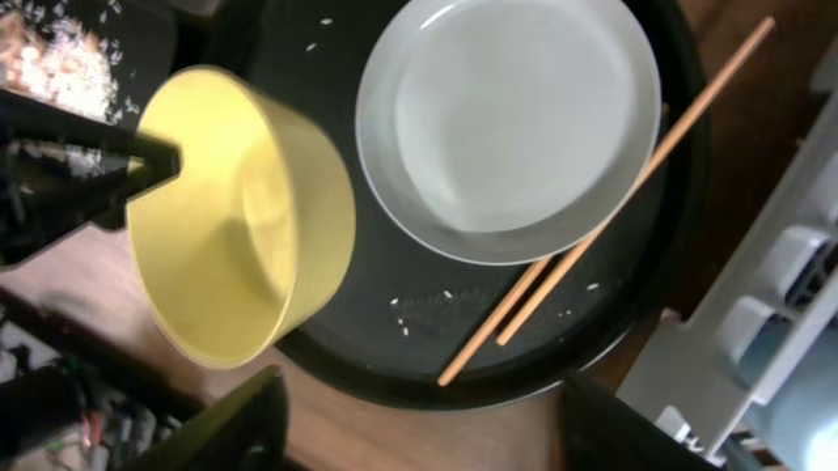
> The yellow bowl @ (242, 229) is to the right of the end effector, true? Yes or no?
No.
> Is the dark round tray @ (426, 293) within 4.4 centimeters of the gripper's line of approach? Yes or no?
No.
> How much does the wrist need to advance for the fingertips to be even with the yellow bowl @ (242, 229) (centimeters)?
Estimated 13.3 centimeters.
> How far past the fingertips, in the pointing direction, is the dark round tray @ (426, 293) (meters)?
0.198 meters from the fingertips.
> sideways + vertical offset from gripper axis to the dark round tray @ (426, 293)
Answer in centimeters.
Shift 0.7 centimeters right and 10.0 centimeters down.
